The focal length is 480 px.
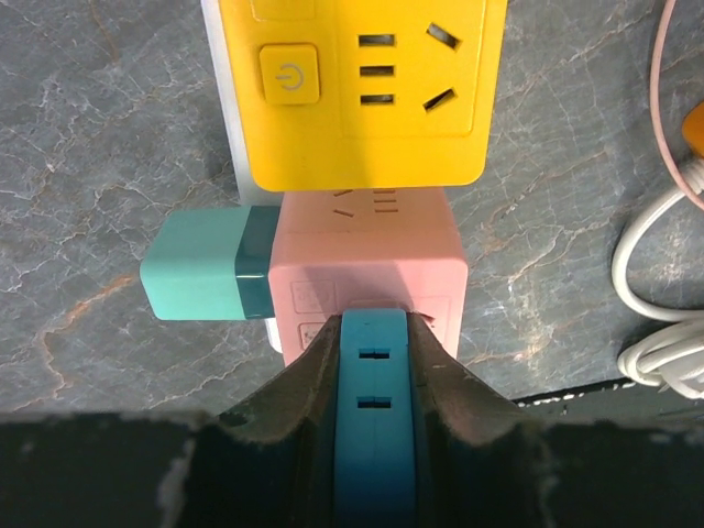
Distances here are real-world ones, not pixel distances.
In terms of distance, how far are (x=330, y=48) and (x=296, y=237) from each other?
60 millimetres

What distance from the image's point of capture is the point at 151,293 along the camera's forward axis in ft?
0.528

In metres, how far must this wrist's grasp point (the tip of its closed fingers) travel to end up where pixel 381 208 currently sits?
0.038

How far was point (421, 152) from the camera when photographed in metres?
0.115

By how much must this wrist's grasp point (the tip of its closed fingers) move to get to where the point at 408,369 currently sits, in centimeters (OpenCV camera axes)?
(0.5, 0.5, -4.1)

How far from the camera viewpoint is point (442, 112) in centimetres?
10.9

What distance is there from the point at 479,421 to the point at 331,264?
7.4 cm

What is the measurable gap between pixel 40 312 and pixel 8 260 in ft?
0.118

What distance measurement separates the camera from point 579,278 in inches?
10.02

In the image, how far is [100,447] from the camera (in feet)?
0.115

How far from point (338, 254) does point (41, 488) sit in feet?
0.355

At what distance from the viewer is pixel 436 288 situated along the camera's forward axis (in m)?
0.139

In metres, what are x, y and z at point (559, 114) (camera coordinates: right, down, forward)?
(0.089, -0.064, 0.199)

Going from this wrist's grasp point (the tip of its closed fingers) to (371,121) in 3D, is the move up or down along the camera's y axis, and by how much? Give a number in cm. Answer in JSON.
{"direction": "up", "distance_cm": 5.2}

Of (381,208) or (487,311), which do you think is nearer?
(381,208)

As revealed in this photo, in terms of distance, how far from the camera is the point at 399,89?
4.16 inches

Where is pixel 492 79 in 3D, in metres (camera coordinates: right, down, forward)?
(0.032, -0.041, 0.105)

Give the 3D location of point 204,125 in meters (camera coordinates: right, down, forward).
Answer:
(-0.061, -0.058, 0.202)

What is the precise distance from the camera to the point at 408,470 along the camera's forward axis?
3.58 inches

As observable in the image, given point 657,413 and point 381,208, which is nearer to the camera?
point 381,208

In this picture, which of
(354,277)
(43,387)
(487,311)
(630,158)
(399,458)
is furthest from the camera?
(43,387)

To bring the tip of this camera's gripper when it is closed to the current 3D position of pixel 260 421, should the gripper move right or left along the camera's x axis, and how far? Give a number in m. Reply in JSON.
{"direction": "left", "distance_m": 0.021}

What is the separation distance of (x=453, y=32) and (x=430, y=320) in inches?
3.20

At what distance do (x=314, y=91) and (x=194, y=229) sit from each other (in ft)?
0.286

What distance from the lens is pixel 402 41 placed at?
0.100 meters

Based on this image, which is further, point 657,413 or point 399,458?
point 657,413

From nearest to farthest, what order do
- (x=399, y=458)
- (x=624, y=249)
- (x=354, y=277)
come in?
(x=399, y=458) < (x=354, y=277) < (x=624, y=249)
